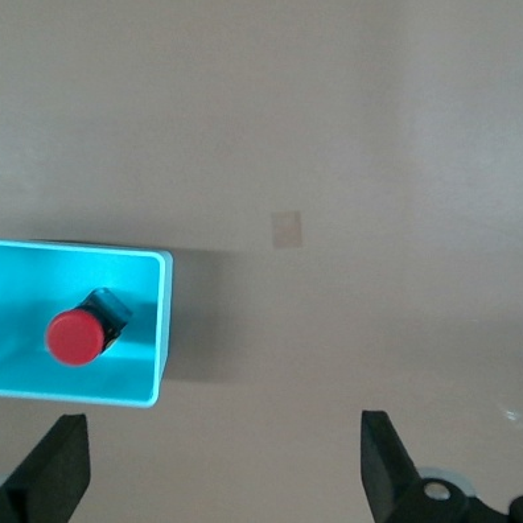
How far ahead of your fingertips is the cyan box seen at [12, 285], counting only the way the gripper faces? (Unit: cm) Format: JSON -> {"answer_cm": 23.7}
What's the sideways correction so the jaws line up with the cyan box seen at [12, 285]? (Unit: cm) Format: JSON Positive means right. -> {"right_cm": -18.4}
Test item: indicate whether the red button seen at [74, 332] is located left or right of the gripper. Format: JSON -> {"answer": "left"}
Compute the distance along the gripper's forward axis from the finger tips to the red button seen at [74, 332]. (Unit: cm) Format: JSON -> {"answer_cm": 17.1}
